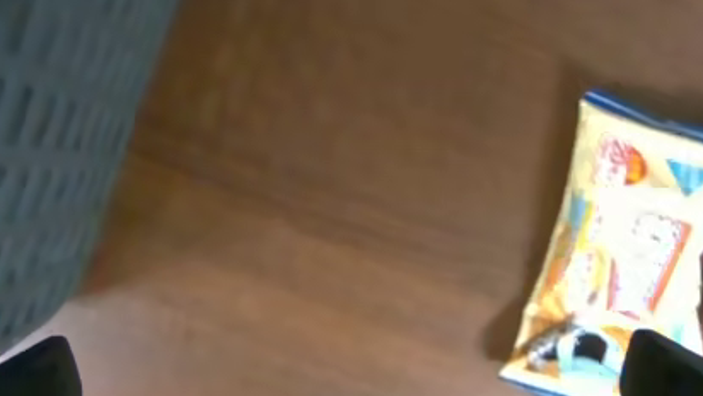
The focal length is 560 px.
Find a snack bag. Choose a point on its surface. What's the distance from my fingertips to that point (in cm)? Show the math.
Where the fingertips would meet: pixel (349, 365), depth ≈ 9.5 cm
Snack bag: pixel (666, 176), depth ≈ 38.7 cm
Ahead = object depth − fingertip depth = 38.7 − 9.5 = 29.2 cm
Right of the fingertips ≈ 22.0 cm
Down from the fingertips ≈ -2.8 cm
Distance = √(ahead² + right² + down²) = √(29.2² + 22.0² + (-2.8)²) = 36.7 cm
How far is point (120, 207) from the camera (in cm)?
42.4
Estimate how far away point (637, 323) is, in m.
0.40
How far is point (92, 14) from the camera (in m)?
0.25
